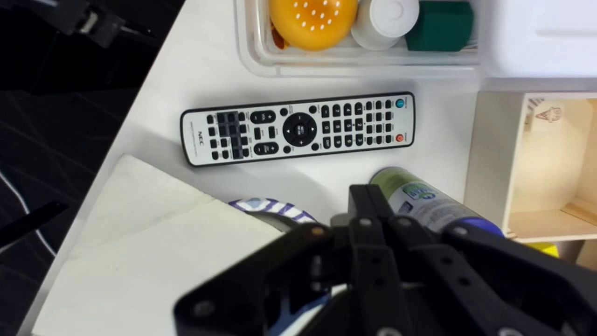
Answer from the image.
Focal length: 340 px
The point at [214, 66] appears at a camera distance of 0.296m.
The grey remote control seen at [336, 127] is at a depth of 0.314m.
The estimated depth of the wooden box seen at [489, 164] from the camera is 0.334m.
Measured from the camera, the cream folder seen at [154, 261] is 0.297m away.
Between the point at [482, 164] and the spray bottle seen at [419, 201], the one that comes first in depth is the spray bottle seen at [419, 201].
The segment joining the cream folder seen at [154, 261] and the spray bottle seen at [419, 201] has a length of 0.228m.
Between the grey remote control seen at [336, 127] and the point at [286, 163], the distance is 0.058m.
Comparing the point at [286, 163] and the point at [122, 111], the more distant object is the point at [122, 111].
